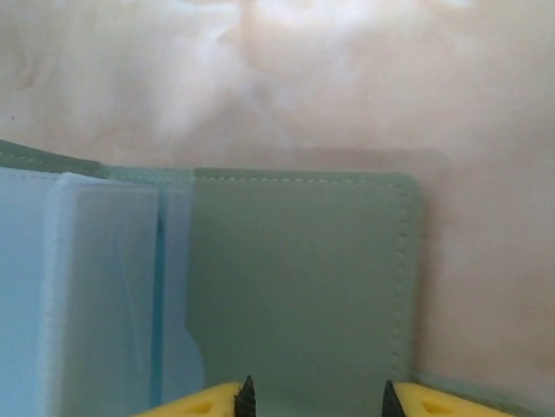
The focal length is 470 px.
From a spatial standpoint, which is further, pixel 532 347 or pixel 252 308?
pixel 252 308

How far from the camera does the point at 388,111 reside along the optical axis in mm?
101

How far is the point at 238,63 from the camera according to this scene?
0.410 feet

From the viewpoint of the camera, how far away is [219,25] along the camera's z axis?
12.9 cm

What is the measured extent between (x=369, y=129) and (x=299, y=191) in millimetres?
22

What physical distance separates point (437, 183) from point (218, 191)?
5.7 cm

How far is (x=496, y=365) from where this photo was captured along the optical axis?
0.087 metres

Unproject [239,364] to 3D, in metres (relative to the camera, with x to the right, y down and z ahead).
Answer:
(-0.009, 0.039, 0.117)

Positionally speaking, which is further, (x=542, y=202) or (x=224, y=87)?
(x=224, y=87)

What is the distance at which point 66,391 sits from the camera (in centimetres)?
8.7

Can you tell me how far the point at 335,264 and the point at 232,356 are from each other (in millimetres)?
37

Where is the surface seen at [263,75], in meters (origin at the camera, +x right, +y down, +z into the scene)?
(-0.003, -0.033, 0.120)

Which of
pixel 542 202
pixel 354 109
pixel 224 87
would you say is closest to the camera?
pixel 542 202

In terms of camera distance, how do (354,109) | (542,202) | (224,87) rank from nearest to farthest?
1. (542,202)
2. (354,109)
3. (224,87)

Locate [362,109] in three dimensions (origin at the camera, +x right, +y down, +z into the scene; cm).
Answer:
(1.9, -2.2, 10.5)

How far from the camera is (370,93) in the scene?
0.340ft

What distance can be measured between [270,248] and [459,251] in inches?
1.74

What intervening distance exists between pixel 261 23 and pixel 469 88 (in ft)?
0.183

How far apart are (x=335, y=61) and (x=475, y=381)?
7.5 centimetres

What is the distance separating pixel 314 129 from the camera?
0.112m

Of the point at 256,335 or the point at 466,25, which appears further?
the point at 256,335

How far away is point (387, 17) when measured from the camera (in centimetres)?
10.2

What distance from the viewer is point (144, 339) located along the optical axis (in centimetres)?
11.4
